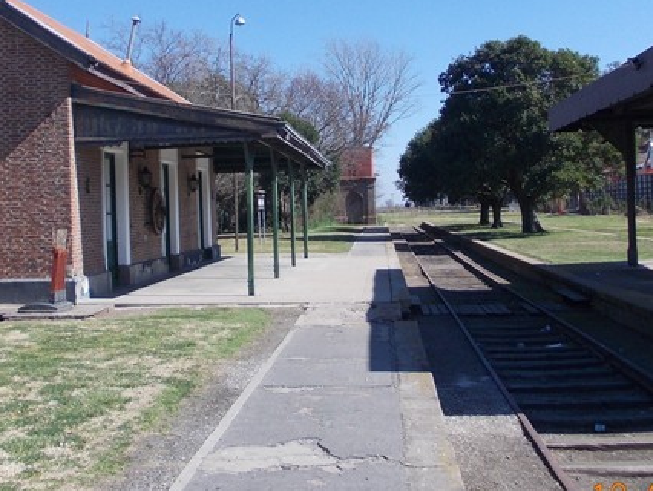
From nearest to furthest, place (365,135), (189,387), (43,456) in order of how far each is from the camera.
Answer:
(43,456), (189,387), (365,135)

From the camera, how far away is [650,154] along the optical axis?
176 feet

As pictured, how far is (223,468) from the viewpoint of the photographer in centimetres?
570

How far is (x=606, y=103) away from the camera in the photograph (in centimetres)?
1433

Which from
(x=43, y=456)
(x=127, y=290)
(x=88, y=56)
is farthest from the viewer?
(x=127, y=290)

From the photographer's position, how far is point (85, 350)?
9.81 meters

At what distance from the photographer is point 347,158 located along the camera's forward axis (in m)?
61.9

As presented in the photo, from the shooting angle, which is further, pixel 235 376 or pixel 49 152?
pixel 49 152

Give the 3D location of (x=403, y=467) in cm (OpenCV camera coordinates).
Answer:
(51, 146, 563)

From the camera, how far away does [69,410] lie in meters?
7.07

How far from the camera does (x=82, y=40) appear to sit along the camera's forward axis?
67.5 feet

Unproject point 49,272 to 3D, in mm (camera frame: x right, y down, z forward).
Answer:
(-4671, 449, 13993)

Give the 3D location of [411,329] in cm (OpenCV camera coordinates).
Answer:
(114, 111, 1131)

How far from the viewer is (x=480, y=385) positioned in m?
8.76

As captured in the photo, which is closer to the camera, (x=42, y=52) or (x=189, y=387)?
(x=189, y=387)

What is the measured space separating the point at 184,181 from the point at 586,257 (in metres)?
10.6

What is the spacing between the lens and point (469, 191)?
39486mm

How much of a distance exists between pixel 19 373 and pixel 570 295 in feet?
32.3

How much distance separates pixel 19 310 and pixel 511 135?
27.1 m

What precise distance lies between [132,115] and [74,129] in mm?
1009

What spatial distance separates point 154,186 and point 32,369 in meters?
10.0

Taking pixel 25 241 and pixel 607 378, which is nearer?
pixel 607 378

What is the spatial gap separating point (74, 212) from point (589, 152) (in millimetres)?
27155
